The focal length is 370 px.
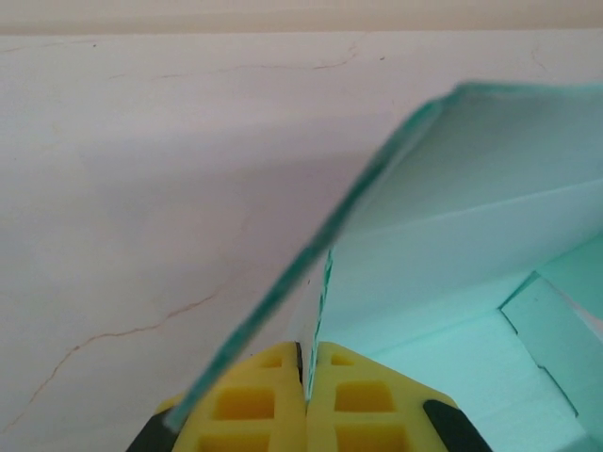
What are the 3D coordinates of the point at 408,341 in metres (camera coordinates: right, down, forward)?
(0.057, 0.062, 0.197)

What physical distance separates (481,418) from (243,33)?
37.3 centimetres

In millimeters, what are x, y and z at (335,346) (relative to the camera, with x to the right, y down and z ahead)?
(8, 29, 89)

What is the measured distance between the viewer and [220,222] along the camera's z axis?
231mm

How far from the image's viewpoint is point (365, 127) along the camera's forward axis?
0.998 feet

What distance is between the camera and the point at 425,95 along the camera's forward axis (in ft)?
1.126

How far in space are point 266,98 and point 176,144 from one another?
0.089 m

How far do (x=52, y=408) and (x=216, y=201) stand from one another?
0.135m

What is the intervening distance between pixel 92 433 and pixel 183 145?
0.183m

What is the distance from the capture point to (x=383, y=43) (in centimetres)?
39.2

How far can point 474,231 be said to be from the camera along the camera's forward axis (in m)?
0.122

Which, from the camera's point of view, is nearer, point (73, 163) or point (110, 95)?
point (73, 163)

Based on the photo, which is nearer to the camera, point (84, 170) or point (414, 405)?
point (414, 405)

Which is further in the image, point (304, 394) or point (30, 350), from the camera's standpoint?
point (30, 350)

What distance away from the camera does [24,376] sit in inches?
6.59

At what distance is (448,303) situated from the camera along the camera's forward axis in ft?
0.570

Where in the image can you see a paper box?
[471, 217]

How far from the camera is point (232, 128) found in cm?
28.3
